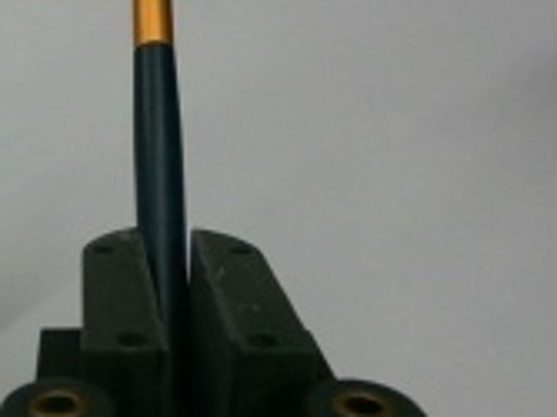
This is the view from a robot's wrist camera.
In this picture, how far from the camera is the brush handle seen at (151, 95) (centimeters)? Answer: 9.7
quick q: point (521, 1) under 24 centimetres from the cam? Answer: no
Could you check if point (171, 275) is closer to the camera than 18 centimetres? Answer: yes
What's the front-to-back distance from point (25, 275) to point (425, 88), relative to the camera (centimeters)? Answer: 10.6
